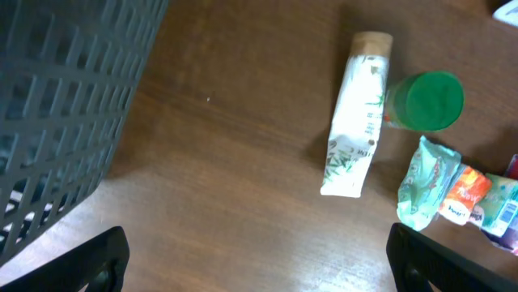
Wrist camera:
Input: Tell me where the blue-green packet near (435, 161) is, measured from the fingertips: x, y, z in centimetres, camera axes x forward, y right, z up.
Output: (24.3, 23.0, 1.5)
